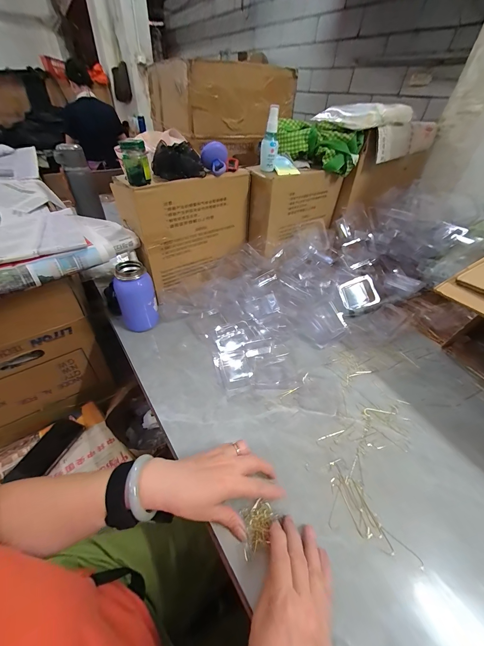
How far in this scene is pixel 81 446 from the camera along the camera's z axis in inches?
25.35

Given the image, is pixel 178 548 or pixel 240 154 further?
pixel 240 154

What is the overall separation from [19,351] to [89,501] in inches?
17.90

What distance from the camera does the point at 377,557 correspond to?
305 millimetres

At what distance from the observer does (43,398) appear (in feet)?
2.23

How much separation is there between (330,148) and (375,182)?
17.6cm

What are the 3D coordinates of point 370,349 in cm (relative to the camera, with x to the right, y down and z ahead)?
(28.7, 5.9, 56.8)

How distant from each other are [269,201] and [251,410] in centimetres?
46.4

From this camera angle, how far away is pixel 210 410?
43.5 centimetres

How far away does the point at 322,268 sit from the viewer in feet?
2.21

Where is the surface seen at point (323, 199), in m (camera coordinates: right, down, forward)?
(0.232, -0.352, 0.722)

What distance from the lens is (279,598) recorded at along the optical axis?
24.2cm

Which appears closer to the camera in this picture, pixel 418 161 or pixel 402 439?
pixel 402 439

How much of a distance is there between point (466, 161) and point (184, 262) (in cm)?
89.0

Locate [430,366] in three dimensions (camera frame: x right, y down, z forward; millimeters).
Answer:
(404, 93, 544)

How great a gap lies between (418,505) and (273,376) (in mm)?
275

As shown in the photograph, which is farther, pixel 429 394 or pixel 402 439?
pixel 429 394

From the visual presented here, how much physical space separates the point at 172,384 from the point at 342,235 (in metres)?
0.63

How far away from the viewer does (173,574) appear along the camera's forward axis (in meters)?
0.40

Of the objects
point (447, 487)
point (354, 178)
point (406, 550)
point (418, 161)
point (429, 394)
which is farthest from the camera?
point (418, 161)

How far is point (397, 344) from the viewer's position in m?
0.59

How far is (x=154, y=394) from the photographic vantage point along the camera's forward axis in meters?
0.46

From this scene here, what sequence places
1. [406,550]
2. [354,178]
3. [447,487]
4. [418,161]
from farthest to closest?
[418,161] > [354,178] > [447,487] > [406,550]
